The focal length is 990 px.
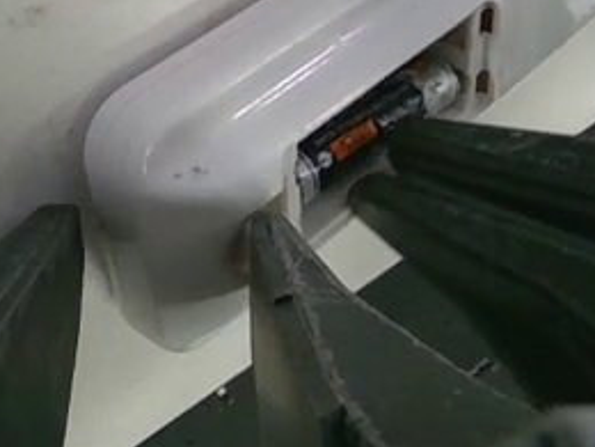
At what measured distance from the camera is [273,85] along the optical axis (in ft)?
0.47

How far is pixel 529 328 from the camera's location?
0.15 meters

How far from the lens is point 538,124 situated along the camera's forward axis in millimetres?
272

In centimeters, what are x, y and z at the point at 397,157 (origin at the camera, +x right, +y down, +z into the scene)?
(1.6, -1.1, 16.9)

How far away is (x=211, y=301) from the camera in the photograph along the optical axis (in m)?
0.16

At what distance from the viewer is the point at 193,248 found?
0.15 meters

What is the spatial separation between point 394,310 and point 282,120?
0.12 metres

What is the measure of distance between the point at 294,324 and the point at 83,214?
2.54 inches

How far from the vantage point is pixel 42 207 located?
0.14 meters

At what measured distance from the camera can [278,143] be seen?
14.7 centimetres

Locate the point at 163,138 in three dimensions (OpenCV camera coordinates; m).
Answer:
(-0.019, -0.012, 0.136)

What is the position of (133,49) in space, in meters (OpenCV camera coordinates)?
(-0.025, -0.026, 0.145)

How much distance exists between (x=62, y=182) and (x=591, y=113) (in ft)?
0.64

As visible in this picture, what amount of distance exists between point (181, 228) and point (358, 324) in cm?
4.9

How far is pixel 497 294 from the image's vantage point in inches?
5.89

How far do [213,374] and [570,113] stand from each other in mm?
138

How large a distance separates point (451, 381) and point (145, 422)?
11.7cm

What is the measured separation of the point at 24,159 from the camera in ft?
0.46
